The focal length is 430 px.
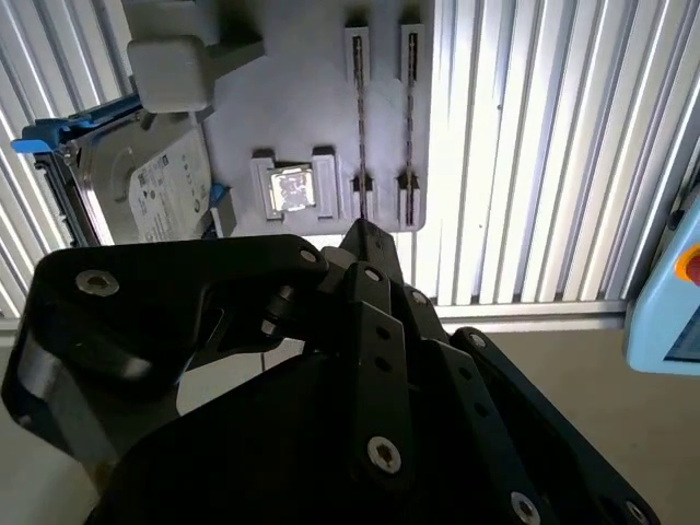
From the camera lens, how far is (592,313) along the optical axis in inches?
16.81

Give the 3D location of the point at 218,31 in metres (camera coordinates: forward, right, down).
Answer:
(0.291, -0.088, -0.156)

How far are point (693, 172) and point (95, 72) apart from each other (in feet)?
1.539

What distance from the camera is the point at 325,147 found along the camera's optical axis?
13.01 inches

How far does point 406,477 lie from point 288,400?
2.4cm

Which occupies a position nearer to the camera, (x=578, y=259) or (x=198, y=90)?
(x=198, y=90)

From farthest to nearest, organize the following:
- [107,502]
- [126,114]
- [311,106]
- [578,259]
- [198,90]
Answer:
[578,259] > [311,106] > [126,114] > [198,90] > [107,502]

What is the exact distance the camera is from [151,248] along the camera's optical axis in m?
0.088

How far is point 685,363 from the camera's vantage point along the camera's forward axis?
1.323ft

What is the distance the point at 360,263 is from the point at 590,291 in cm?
36.4

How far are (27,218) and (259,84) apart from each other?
24.5 centimetres

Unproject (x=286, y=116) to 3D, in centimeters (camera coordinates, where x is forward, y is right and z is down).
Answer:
(31.9, -4.6, -10.7)

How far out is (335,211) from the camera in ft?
1.150

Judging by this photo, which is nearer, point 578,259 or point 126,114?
point 126,114

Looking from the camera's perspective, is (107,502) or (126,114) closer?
(107,502)

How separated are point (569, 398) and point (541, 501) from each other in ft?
1.640

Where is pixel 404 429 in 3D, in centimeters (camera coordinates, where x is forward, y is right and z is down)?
(6.9, 0.9, 2.7)

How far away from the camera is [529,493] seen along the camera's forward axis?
6.5cm

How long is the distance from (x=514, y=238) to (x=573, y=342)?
154 millimetres

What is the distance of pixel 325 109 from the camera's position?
31.6 centimetres

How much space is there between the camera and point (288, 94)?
0.311 m

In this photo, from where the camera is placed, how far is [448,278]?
402 millimetres

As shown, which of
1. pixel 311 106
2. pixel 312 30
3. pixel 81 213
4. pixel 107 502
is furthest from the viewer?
pixel 311 106
